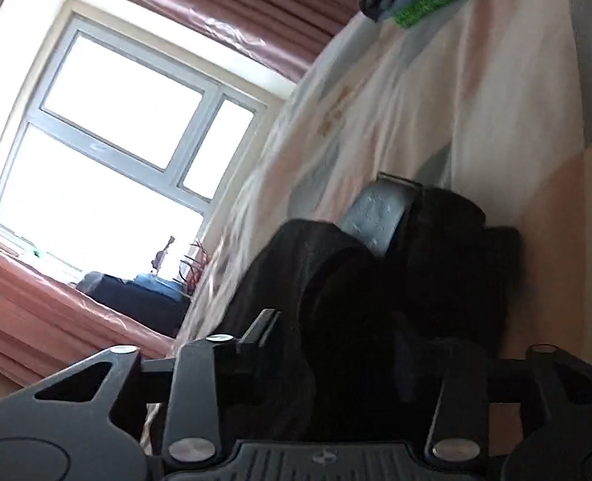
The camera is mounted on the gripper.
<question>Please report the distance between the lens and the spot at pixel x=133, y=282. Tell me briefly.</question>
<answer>Approximately 255 centimetres.</answer>
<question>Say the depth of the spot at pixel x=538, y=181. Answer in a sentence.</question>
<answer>Its depth is about 16 centimetres.</answer>
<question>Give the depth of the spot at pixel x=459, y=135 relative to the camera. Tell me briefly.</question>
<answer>Looks like 25 centimetres.</answer>
